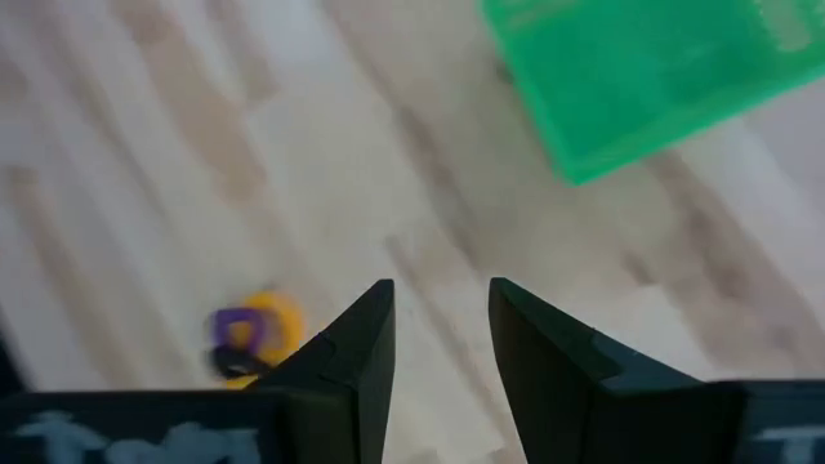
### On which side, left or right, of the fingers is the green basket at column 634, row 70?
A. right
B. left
A. right

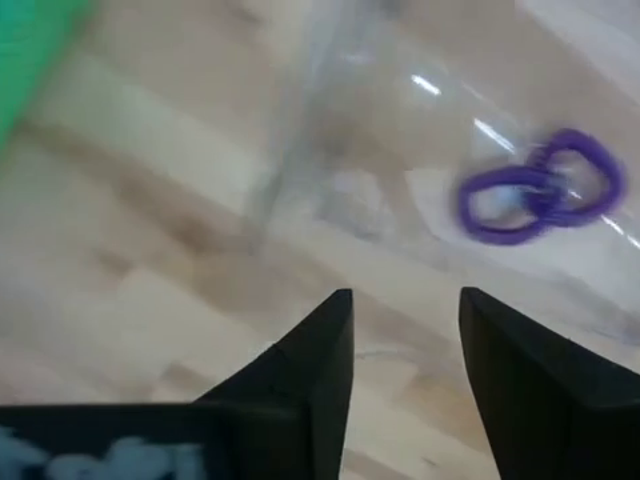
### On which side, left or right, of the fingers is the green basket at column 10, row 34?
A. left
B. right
A. left

